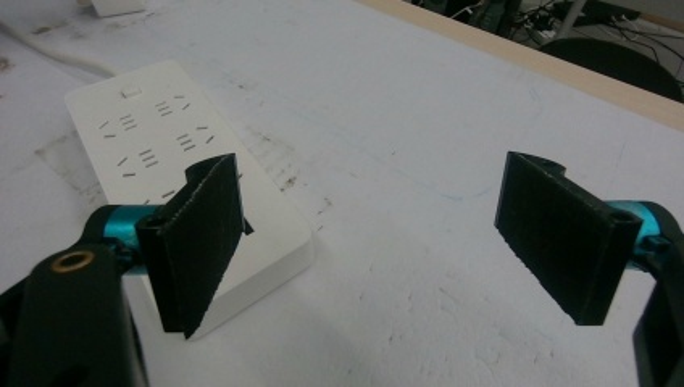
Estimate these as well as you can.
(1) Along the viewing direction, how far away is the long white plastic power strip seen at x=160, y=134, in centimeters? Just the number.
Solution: 24
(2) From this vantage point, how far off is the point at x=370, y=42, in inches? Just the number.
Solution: 15
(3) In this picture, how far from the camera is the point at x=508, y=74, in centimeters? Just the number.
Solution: 34
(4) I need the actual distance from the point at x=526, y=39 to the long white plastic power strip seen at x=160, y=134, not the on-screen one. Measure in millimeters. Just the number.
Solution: 1917
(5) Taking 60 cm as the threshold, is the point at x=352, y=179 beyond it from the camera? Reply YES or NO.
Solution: NO
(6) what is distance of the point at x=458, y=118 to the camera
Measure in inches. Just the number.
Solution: 12
